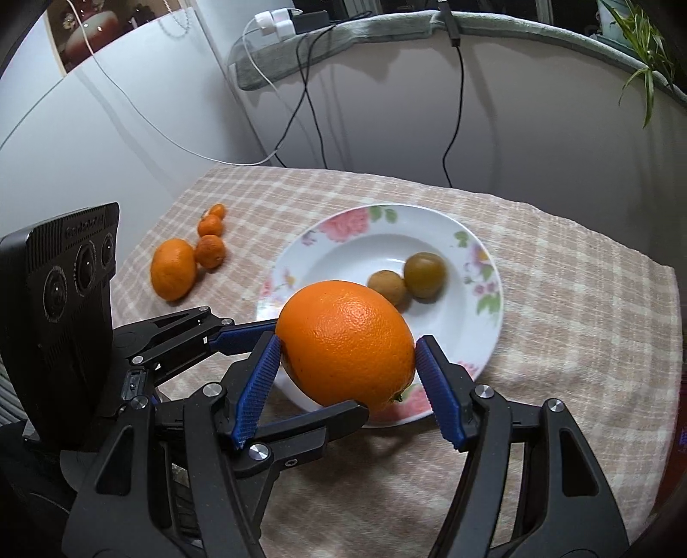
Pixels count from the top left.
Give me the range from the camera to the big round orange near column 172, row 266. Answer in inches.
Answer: 9.7in
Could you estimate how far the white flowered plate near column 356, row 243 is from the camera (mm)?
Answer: 231mm
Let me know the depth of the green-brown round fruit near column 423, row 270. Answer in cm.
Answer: 18.0cm
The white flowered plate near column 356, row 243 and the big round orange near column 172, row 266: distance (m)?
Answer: 0.202m
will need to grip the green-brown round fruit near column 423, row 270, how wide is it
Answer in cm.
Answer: 3.1cm
